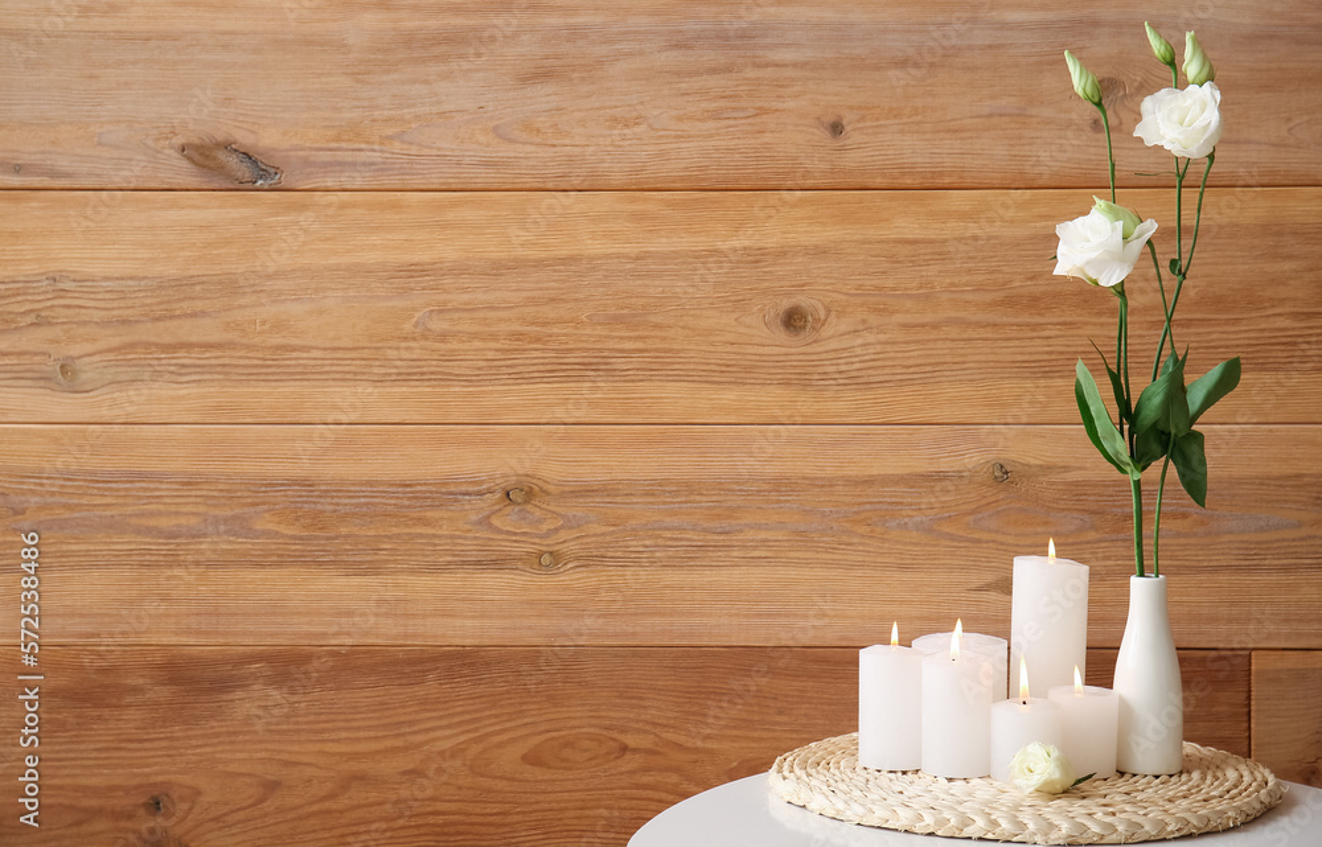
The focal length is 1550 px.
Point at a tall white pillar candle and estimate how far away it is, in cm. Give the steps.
Pixel: (1049, 617)
Opposite edges: (1051, 686), (1052, 543)
Size in pixels = √((1052 − 1051)² + (686 − 543)²) = 143 px
Physical size ≈ 12.3 cm
Depth = focal length × physical size ÷ size in pixels = 1550 × 12.3 ÷ 143 = 133.3 cm
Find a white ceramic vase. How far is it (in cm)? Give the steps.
Pixel: (1149, 685)
Opposite edges: (1146, 576), (1154, 774)
Size in pixels = √((1154 − 1146)² + (774 − 576)²) = 198 px
Physical size ≈ 16.8 cm
Depth = focal length × physical size ÷ size in pixels = 1550 × 16.8 ÷ 198 = 131.5 cm
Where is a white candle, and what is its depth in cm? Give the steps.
Pixel: (890, 706)
Opposite edges: (891, 625), (891, 769)
Size in pixels = 769 − 625 = 144 px
Physical size ≈ 12.2 cm
Depth = focal length × physical size ÷ size in pixels = 1550 × 12.2 ÷ 144 = 131.3 cm
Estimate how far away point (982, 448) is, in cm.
155.9
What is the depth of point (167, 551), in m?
1.568
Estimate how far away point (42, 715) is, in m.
1.567
